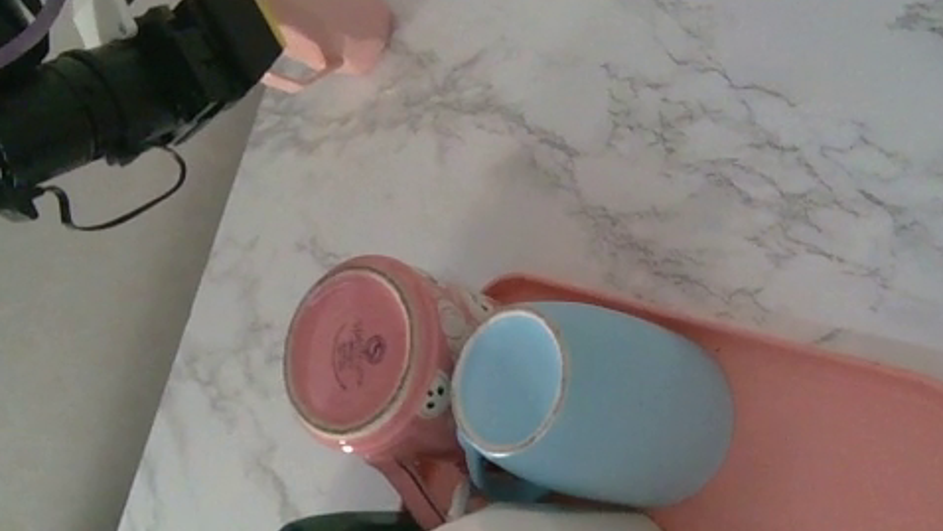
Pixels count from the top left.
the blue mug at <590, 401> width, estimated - 7.4 cm.
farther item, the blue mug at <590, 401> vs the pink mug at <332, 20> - The pink mug.
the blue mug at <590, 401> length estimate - 12.2 cm.
